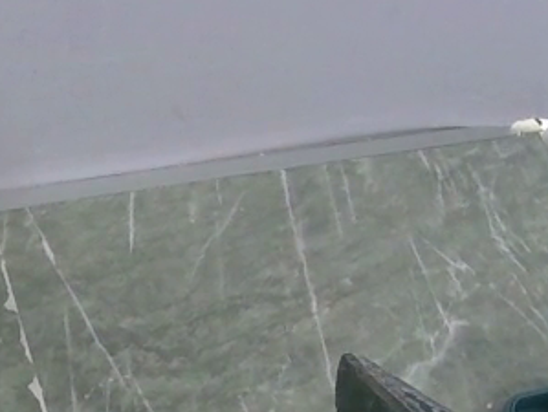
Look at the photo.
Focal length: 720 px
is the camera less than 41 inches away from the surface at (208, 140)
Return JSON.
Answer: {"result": true}
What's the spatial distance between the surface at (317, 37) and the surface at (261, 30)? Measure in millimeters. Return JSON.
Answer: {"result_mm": 59}
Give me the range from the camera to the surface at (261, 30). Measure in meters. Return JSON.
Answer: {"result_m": 0.587}
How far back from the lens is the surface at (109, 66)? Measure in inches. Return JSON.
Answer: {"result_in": 21.5}
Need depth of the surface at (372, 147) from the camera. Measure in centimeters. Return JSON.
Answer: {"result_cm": 75.1}
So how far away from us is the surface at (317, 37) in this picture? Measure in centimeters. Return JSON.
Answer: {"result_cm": 62.3}
